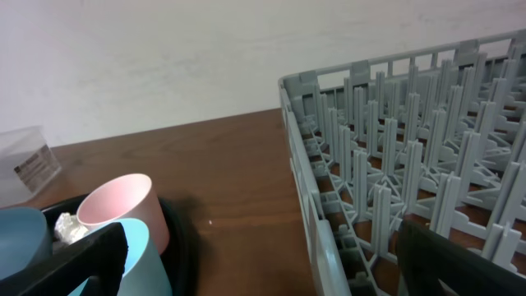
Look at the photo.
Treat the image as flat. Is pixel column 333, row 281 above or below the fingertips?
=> Pixel column 333, row 281 appears below the fingertips in the image.
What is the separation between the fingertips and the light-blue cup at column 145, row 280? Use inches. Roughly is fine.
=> The gap is 6in.
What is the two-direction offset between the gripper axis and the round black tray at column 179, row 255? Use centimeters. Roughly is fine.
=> Shift 9cm to the left and 15cm down.
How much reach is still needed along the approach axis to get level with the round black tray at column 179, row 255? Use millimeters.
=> About 137mm along the axis.
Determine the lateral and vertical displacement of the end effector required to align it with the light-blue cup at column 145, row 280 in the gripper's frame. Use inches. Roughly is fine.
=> You'd move 4in to the left and 4in down.
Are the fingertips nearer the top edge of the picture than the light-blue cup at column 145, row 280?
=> Yes.
